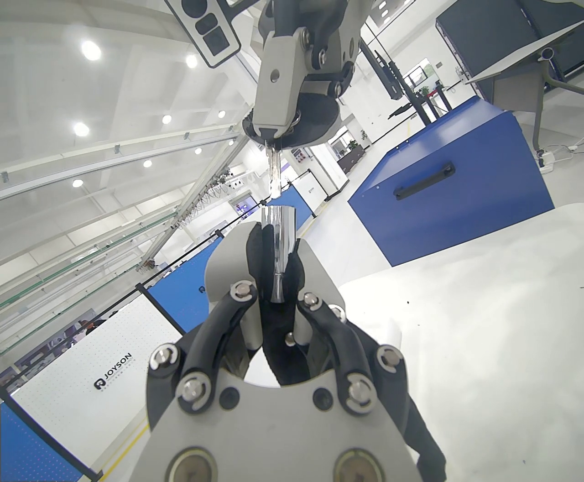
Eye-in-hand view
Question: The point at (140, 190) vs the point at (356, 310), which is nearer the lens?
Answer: The point at (356, 310).

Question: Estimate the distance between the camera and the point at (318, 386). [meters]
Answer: 0.06 m.

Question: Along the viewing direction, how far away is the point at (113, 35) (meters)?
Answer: 2.60 m.

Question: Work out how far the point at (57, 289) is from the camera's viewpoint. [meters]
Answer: 4.62 m.

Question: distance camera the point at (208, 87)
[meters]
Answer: 4.74 m.

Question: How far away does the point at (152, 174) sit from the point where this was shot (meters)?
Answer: 5.60 m.

